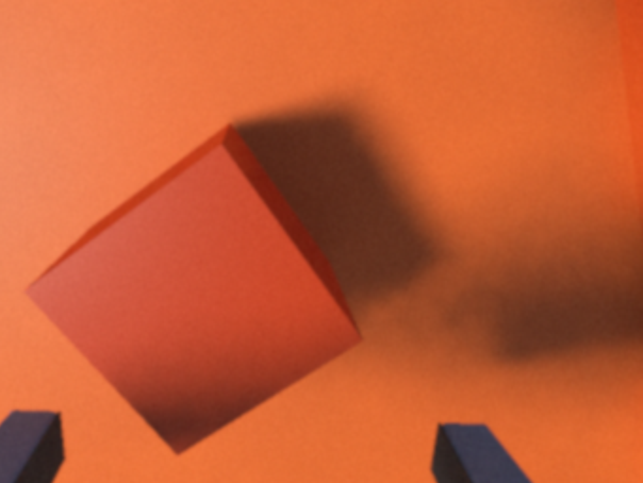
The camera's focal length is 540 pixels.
| the block located at (198, 295) depth (from camera) | 9.2 cm. |
| camera-nearest of the point at (138, 100) and the point at (619, 229) | The point at (138, 100). |
| the tray located at (379, 85) depth from viewpoint | 12.9 cm. |
| estimated 3D distance, the point at (619, 229) to the tray located at (379, 85) | 7.1 cm. |
| closer to viewer the point at (417, 400) vs the point at (42, 234) | The point at (42, 234). |
| deeper object, the point at (104, 278) vs the point at (253, 25) | The point at (253, 25). |
| sensor-to-point at (249, 421) distance | 15.0 cm. |
